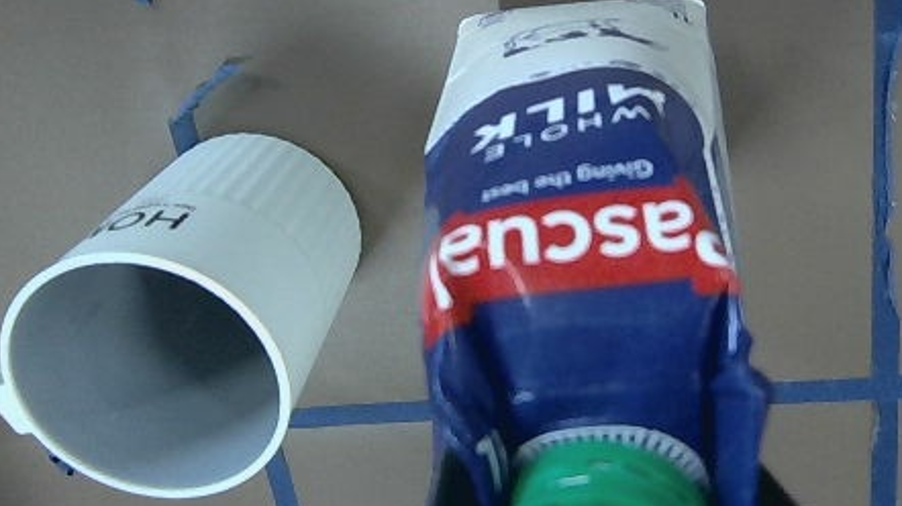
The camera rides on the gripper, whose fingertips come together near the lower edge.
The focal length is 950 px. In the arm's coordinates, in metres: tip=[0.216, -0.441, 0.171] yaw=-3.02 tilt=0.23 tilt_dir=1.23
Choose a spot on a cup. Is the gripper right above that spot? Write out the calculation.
Cup: pixel (158, 349)
Going straight down, the gripper lands at: (614, 145)
Gap right in the image ≈ -0.156 m
Gap up in the image ≈ -0.064 m
Image right, in the arm's axes = (cos(yaw), sin(yaw)) = (cos(-3.02), sin(-3.02)) = (-0.993, -0.121)
Image up, in the arm's axes = (-sin(yaw), cos(yaw)) = (0.121, -0.993)
Move = gap right * image right + gap up * image up = -0.156 * (-0.993, -0.121) + (-0.064) * (0.121, -0.993) = (0.147, 0.082) m
Goal = tip + move = (0.216, -0.441) + (0.147, 0.082) = (0.363, -0.359) m
Distance to move = sqrt(0.147^2 + 0.082^2) = 0.168 m
Lined up (within 0.02 m)? 0.168 >= 0.02, so no
